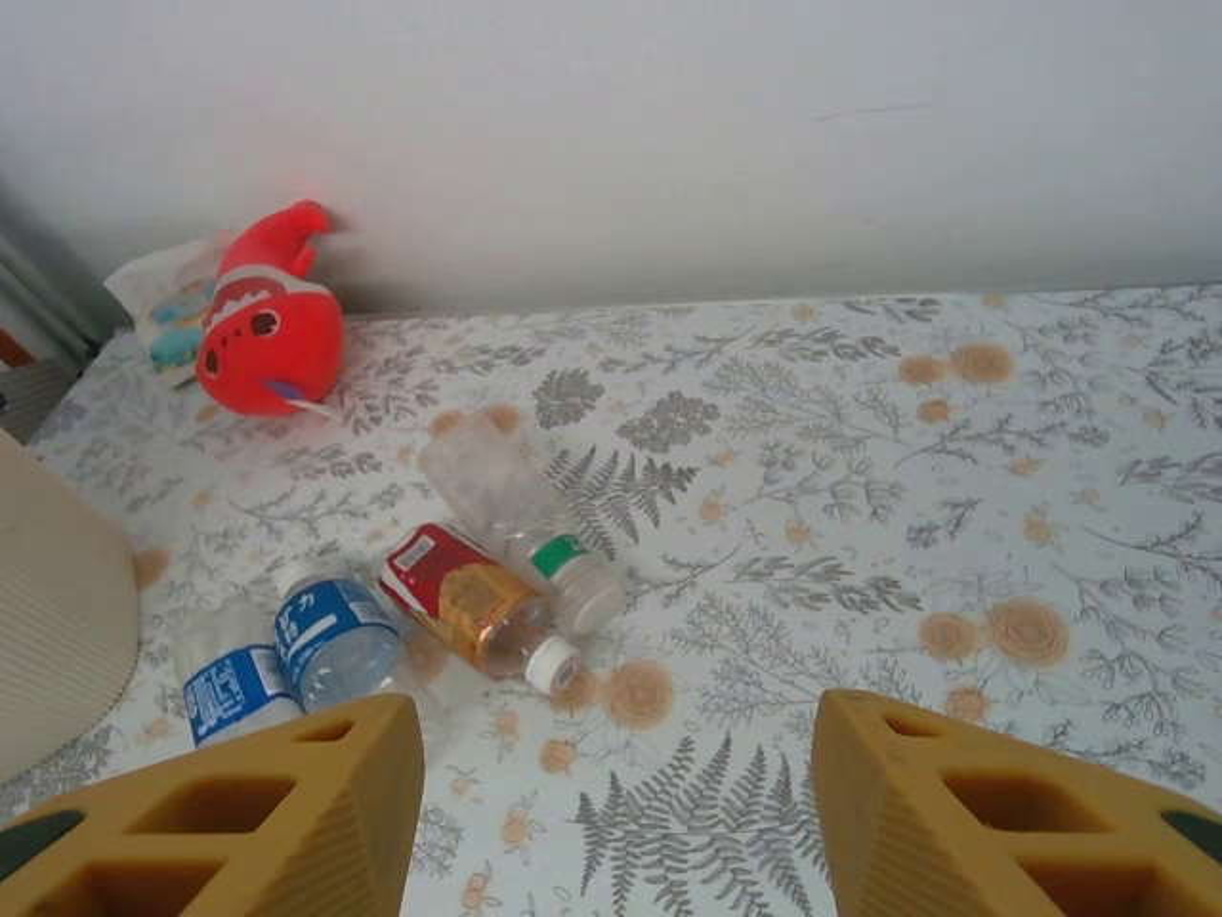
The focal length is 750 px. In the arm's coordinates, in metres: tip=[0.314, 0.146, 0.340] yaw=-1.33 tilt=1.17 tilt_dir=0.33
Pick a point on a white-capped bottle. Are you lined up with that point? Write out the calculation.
White-capped bottle: at (499, 495)
Where the gripper would land, going straight down: below the image
Error right in the image ≈ -0.138 m
Error up in the image ≈ 0.260 m
Image right, in the arm's axes = (cos(yaw), sin(yaw)) = (cos(-1.33), sin(-1.33)) = (0.238, -0.971)
Image up, in the arm's axes = (-sin(yaw), cos(yaw)) = (0.971, 0.238)
Move = error right × image right + error up × image up = -0.138 × (0.238, -0.971) + 0.260 × (0.971, 0.238) = (0.220, 0.196) m
Target = tip + move = (0.314, 0.146) + (0.220, 0.196) = (0.534, 0.342) m
Length of the move = √(0.220² + 0.196²) = 0.295 m
Lined up (within 0.02 m)? 0.295 ≥ 0.02, so no
